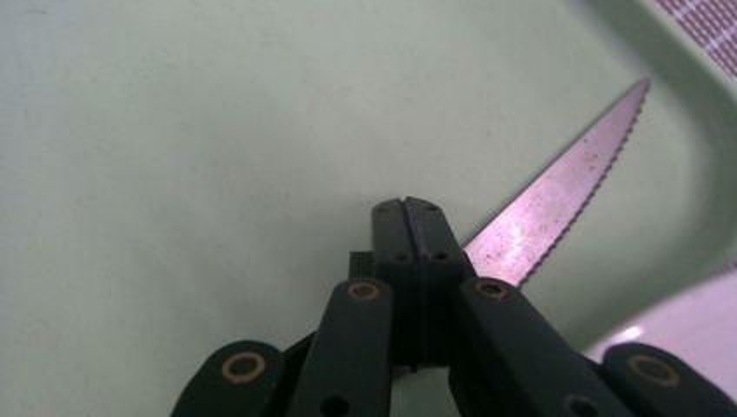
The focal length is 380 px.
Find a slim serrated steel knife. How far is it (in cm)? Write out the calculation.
Location: (513, 245)
Edges: (551, 166), (586, 202)
Apparent size = √((586 - 551)² + (202 - 166)²) = 50 px
True size ≈ 1.4 cm
Depth = focal length × true size / apparent size = 380 × 1.4 / 50 = 10.6 cm
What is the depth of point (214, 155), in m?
0.12
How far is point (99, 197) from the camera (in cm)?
12.3
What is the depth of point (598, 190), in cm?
10.6
